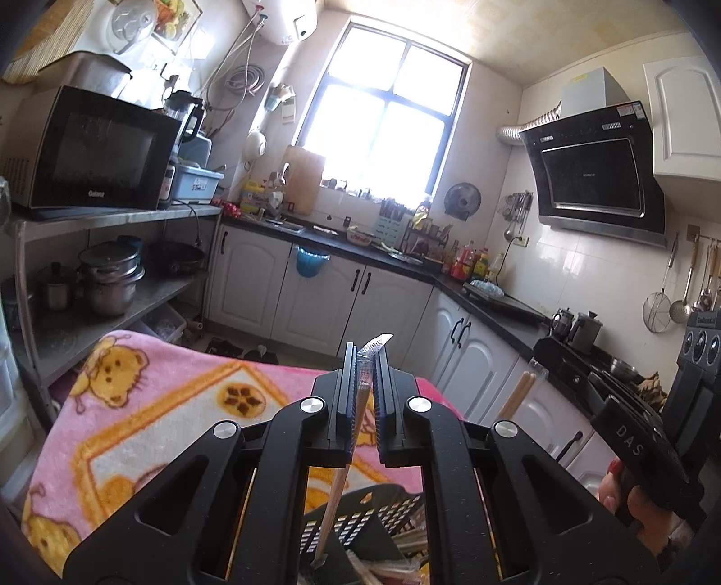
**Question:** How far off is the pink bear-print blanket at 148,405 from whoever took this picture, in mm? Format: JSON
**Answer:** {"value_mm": 319}

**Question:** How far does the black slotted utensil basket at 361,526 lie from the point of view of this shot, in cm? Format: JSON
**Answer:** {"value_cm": 20.8}

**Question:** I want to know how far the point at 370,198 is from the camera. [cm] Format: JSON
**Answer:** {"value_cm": 196.0}

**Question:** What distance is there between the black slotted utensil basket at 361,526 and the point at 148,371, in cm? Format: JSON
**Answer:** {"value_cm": 44.0}

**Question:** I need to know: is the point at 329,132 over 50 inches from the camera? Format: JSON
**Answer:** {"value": true}

